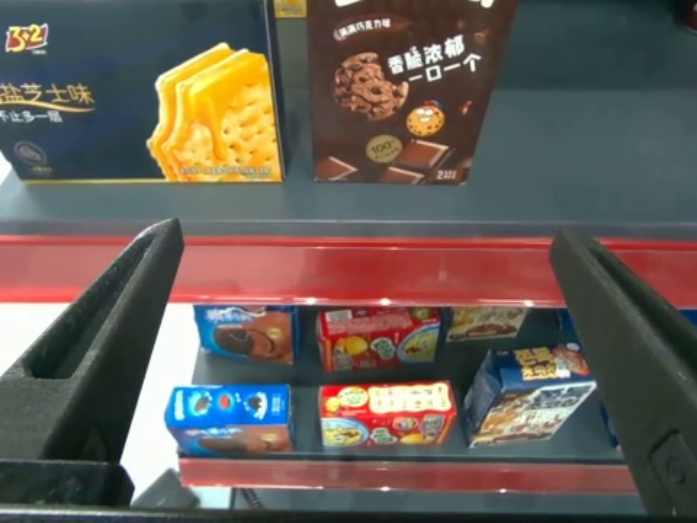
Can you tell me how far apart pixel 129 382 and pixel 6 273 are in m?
0.244

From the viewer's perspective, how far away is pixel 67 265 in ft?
0.892

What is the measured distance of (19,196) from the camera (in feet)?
0.915

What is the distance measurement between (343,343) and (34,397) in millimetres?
552

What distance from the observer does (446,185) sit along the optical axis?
0.292 m

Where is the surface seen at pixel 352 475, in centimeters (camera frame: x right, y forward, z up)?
(0.4, 58.3, -26.7)

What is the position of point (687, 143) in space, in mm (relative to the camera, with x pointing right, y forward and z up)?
(227, 325, 79)

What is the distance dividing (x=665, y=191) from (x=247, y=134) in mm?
253

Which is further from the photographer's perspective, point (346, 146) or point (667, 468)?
point (346, 146)

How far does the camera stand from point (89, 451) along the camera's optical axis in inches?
3.00

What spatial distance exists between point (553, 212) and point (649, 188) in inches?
2.73

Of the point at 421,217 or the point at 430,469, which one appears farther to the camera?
the point at 430,469

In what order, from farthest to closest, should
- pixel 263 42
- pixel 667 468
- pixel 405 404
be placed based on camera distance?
1. pixel 405 404
2. pixel 263 42
3. pixel 667 468

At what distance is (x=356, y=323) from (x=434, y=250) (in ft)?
1.129

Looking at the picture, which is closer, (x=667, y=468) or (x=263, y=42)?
(x=667, y=468)

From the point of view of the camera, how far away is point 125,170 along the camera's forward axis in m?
0.284

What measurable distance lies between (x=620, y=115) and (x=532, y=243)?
14.8 cm

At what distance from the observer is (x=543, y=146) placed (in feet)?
1.042

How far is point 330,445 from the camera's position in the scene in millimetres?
579

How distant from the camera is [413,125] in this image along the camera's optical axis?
0.265 metres

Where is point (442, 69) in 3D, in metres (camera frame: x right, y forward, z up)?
(0.047, 0.242, 0.097)

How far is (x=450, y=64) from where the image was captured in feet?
0.789

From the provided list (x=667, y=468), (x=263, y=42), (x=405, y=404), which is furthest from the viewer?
(x=405, y=404)
